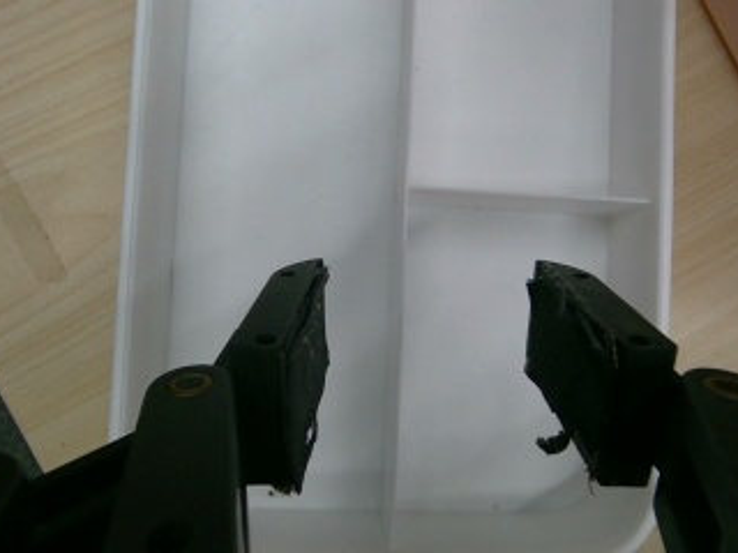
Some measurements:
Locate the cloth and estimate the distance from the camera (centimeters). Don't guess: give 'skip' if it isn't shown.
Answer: skip
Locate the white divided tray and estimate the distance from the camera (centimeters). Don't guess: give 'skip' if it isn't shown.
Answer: <160, 231>, 15.9 cm
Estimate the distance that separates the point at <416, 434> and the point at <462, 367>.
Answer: 2.7 cm
